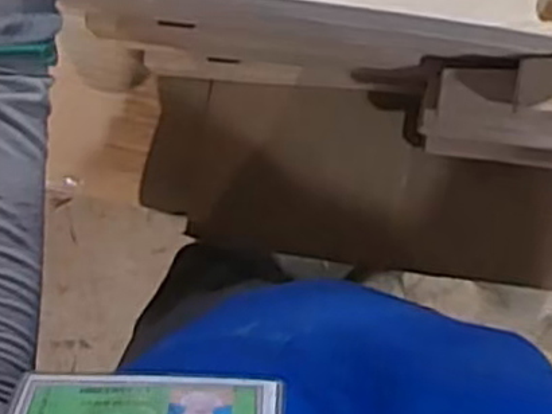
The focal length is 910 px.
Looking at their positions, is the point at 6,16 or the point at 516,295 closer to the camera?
the point at 6,16

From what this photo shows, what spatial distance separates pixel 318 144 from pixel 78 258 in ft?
2.88

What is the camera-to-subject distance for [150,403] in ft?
1.08

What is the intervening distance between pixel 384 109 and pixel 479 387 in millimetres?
383

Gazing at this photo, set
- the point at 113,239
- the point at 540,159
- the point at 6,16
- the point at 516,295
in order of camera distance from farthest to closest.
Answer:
the point at 113,239, the point at 516,295, the point at 540,159, the point at 6,16

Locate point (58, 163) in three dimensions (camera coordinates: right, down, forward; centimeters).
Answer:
(-18.6, -3.8, 77.3)

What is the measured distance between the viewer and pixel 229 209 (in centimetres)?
74.0

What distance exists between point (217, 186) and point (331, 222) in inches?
3.82

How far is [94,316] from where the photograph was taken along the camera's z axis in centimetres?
152.3

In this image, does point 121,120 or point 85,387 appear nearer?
point 85,387

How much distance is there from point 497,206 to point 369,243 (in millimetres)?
102

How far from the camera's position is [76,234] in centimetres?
151.1

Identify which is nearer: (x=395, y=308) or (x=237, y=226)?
(x=395, y=308)

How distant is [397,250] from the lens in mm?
731

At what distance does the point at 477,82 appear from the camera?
559 millimetres

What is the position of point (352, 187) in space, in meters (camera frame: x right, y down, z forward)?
(0.060, -0.015, 0.729)

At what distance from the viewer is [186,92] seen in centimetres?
74.5

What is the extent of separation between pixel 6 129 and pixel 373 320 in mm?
209

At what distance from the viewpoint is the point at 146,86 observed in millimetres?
757

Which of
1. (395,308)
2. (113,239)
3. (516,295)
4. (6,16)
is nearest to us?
(6,16)

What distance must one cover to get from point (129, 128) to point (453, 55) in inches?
11.71

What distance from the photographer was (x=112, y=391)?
1.100 ft

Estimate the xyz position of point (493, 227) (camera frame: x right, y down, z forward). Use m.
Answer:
(0.168, 0.016, 0.712)
